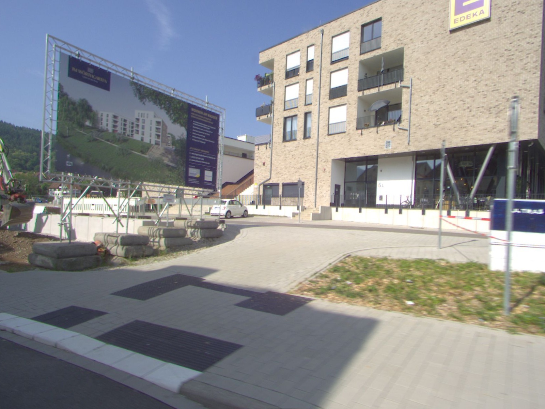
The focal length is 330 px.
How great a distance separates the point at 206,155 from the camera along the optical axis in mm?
13368

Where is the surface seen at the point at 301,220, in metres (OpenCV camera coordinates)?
(2.10, 1.11, 23.56)

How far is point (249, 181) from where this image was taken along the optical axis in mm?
47255

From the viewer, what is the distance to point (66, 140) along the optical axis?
30.0ft

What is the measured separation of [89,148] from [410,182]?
23512mm

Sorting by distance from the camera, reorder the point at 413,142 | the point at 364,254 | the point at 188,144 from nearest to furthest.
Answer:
the point at 364,254
the point at 188,144
the point at 413,142

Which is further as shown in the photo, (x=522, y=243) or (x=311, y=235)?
(x=311, y=235)

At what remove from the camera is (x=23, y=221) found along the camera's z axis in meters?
14.4

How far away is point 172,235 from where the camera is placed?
11.6 meters

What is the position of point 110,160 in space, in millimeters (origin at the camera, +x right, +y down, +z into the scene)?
(-4796, -1270, 10163)

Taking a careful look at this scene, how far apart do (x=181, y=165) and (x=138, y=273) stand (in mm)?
5772

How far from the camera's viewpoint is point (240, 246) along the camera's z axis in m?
10.0

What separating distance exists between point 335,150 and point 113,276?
2484cm

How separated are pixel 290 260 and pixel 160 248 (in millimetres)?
5015

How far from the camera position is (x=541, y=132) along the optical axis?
20.1m

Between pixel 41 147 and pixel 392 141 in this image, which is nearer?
pixel 41 147

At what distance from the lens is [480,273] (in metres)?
6.20

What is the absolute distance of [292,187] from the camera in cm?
3313

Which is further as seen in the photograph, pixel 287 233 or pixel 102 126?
pixel 287 233

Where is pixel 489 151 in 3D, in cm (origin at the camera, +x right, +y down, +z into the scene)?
(1401, -328, 2112)

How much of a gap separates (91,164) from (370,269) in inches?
317

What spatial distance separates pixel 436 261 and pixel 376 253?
1450mm

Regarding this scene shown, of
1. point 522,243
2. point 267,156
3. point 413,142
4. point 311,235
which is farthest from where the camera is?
point 267,156
